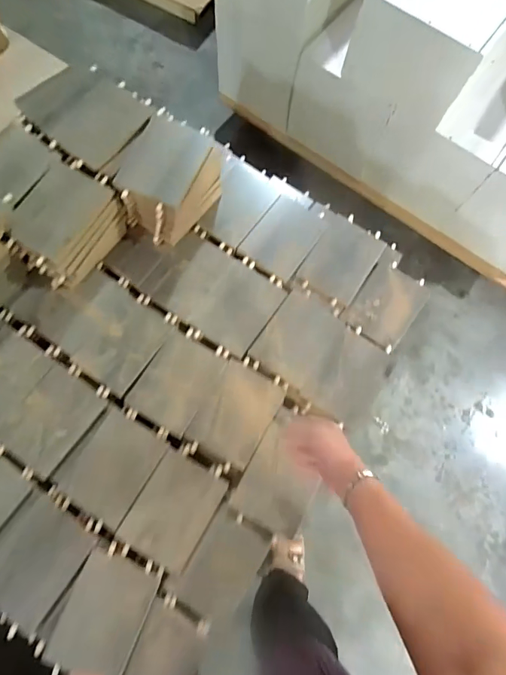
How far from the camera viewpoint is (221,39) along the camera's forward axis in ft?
4.116

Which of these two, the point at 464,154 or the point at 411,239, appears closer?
the point at 464,154

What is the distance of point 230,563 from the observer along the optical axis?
676mm

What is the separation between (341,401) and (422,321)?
72.7cm

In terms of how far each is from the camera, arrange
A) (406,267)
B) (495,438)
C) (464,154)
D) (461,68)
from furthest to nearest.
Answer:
(406,267)
(495,438)
(464,154)
(461,68)

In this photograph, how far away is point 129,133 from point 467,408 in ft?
3.967

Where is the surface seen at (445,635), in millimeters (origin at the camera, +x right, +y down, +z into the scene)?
(138, 214, 301)

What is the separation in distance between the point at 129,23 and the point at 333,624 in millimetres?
2177

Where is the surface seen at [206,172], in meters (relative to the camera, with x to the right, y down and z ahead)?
(-0.085, -0.302, 0.771)

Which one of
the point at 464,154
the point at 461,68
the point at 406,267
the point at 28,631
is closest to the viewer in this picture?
the point at 28,631

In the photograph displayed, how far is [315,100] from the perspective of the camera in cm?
122.6

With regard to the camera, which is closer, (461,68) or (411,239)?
(461,68)

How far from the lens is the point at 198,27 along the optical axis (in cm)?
171.0

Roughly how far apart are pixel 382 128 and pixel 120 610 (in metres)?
1.276

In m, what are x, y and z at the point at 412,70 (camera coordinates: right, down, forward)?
(0.377, -0.632, 0.992)

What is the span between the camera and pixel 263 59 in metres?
1.196

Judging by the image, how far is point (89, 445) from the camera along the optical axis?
2.308 ft

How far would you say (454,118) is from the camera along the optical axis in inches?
41.14

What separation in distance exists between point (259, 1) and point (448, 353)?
1122mm

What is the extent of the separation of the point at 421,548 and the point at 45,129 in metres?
0.861

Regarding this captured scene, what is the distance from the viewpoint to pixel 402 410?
4.239 feet

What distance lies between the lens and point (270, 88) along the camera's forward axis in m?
1.277

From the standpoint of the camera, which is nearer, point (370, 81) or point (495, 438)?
point (370, 81)
